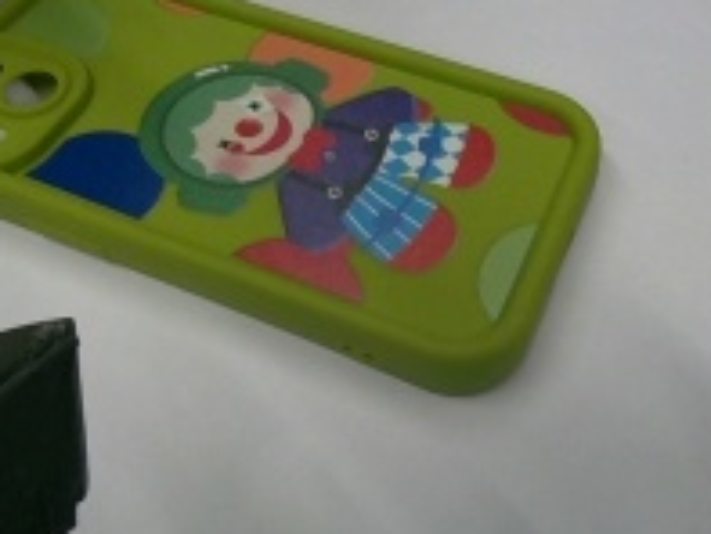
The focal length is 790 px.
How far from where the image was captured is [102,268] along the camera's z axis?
170 mm

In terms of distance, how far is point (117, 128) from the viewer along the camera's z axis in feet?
0.578

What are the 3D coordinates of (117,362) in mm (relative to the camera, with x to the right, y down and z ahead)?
(-47, 19, 157)

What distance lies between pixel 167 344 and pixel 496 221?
71 mm

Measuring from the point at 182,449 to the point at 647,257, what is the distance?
103 millimetres

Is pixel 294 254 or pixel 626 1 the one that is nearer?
pixel 294 254

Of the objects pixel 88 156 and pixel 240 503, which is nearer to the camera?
pixel 240 503

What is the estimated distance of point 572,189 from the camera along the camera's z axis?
162 millimetres

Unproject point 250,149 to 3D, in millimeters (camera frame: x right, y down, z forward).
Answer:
(-22, -25, 171)

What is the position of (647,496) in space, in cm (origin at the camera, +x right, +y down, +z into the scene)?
(5.2, 4.1, 13.6)

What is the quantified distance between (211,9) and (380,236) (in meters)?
0.082

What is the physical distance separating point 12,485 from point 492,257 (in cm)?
10.4

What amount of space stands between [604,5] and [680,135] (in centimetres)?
5.1

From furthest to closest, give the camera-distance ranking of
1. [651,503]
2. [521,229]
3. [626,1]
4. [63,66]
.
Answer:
[626,1] > [63,66] > [521,229] > [651,503]

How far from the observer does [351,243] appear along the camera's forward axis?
0.156m

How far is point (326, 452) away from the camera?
14.4cm

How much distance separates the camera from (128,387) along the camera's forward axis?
153mm

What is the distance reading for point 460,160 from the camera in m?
0.168

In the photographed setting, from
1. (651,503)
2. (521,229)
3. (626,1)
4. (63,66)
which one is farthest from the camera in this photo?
(626,1)

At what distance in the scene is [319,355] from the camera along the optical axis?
0.155 meters

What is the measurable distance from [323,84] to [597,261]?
7.3cm

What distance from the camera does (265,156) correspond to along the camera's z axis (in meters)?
0.170

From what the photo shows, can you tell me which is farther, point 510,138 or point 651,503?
point 510,138
